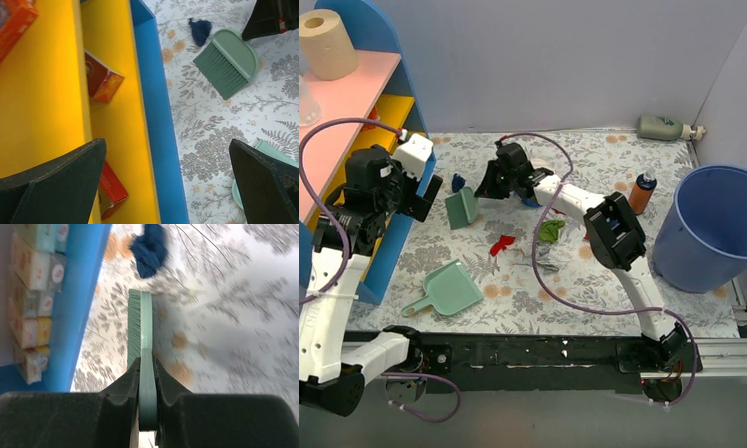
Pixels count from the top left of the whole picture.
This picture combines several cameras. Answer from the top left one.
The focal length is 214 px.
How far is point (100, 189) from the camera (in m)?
0.324
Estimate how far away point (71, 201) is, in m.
0.099
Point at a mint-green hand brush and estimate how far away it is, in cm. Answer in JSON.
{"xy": [228, 62], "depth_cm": 42.1}
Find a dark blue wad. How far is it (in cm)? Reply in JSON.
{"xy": [200, 29], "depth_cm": 46.9}
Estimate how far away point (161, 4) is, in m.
0.528
